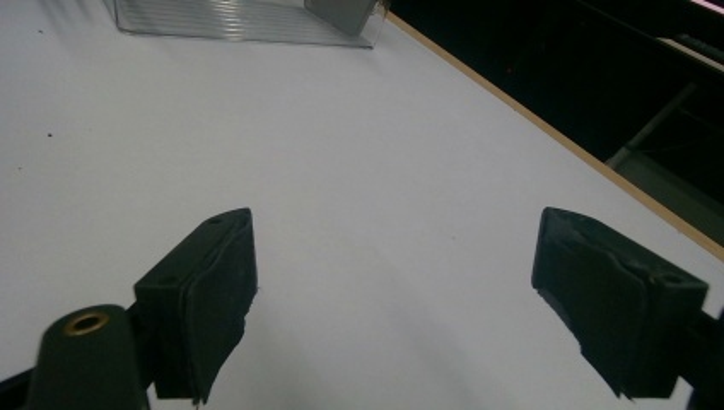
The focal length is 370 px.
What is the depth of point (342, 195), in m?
0.222
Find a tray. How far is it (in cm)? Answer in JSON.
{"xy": [238, 21], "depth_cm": 34.7}
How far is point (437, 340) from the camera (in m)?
0.172
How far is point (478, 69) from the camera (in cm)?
151.0
